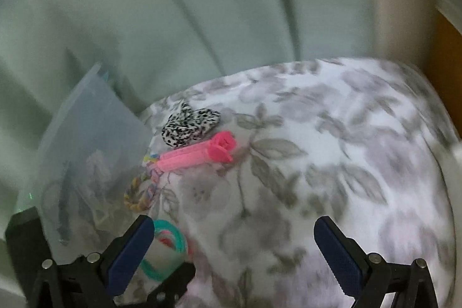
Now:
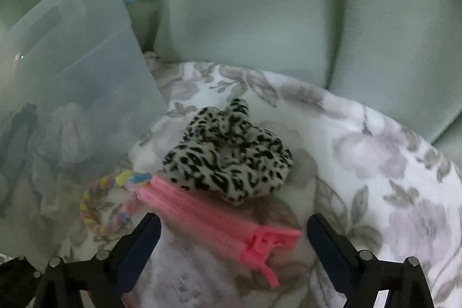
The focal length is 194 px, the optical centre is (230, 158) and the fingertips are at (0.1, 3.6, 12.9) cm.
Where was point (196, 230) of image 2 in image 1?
[187, 158]
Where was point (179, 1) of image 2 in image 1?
[131, 71]
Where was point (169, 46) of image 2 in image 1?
[136, 100]
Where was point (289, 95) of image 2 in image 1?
[209, 90]
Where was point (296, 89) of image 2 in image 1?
[210, 84]
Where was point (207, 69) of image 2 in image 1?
[164, 102]
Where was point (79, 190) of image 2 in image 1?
[118, 201]
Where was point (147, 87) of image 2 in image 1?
[137, 126]
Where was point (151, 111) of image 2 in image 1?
[144, 137]
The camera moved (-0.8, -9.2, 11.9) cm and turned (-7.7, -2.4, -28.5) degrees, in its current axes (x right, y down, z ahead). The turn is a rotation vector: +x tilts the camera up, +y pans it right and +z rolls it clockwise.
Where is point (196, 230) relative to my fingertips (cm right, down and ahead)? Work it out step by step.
Match in image 1: (187, 158)
Lens distortion: small
With the camera's turn undone = (187, 158) rotated by (7.7, 2.4, 28.5) degrees = (206, 114)
Shift in y = 114 − 230 = -116 px
Pixels from centre = 114 − 158 = -44 px
Depth = (focal length × move down − pixels from centre × move ahead) / shift = (194 × (-9.2) − (-44) × 11.9) / (-116) = (-1784.8 − (-523.6)) / (-116) = -1261.2 / (-116) = 10.9 cm
Right of the camera ≈ -2.0 cm
Down from the camera ≈ 4.3 cm
Offset = (right, down, depth) − fingertips = (-2.0, 4.3, 10.9) − (0.1, 3.6, 12.9) = (-2.1, 0.7, -2.0) cm
Between the fingers? maybe
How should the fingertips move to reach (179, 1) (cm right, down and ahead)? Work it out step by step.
Match in image 1: (131, 71)
Lens distortion: large, but it mostly cancels out here
With the camera's turn undone = (131, 71) rotated by (7.7, 2.4, 28.5) degrees = (196, 1)
Shift in x = 196 − 179 = 17 px
Pixels from centre = 196 − 230 = -34 px
Depth = (focal length × move right − pixels from centre × move ahead) / shift = (194 × (-0.8) − (-34) × 11.9) / 17 = (-155.2 − (-404.6)) / 17 = 249.4 / 17 = 14.7 cm
Right of the camera ≈ -5.3 cm
Down from the camera ≈ -16.5 cm
Offset = (right, down, depth) − fingertips = (-5.3, -16.5, 14.7) − (0.1, 3.6, 12.9) = (-5.4, -20.1, 1.8) cm
Between the fingers? no
